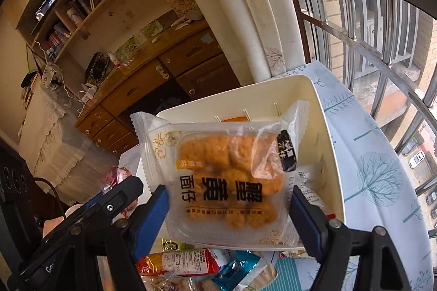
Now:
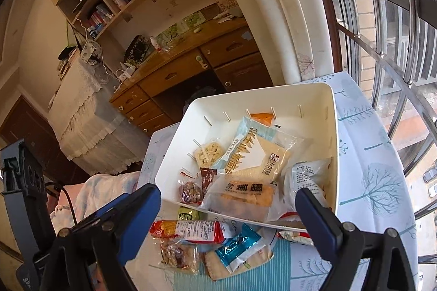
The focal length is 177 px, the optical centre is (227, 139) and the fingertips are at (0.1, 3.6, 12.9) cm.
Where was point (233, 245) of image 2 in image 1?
[231, 272]
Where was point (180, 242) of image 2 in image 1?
[171, 277]
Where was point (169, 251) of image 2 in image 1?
[161, 288]
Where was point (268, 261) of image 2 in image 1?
[274, 280]
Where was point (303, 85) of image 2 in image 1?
[276, 80]
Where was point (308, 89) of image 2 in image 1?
[283, 83]
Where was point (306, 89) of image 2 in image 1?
[281, 83]
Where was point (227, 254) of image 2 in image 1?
[226, 281]
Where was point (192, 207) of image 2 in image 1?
[175, 237]
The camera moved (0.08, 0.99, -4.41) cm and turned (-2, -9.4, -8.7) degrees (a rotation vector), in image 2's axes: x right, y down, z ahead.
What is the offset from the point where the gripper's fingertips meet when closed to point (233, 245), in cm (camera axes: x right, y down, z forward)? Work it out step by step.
Match in image 1: (231, 272)
Lens distortion: too large to triangulate
Depth by eye ≈ 24.3 cm
Right of the camera ≈ 0.9 cm
Down from the camera ≈ 16.8 cm
From the fingertips = (right, down, depth) - fingertips = (0.9, 16.8, 24.3) - (0.1, 3.6, 12.9) = (0.8, 13.2, 11.4) cm
Is that point where the fingertips would close? no
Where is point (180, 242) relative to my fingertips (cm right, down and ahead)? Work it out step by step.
Match in image 1: (171, 277)
Lens distortion: too large to triangulate
Depth by eye ≈ 25.5 cm
Right of the camera ≈ -8.1 cm
Down from the camera ≈ 17.5 cm
From the fingertips = (right, down, depth) - fingertips = (-8.1, 17.5, 25.5) - (0.1, 3.6, 12.9) = (-8.2, 13.9, 12.6) cm
Is that point where the fingertips would close? no
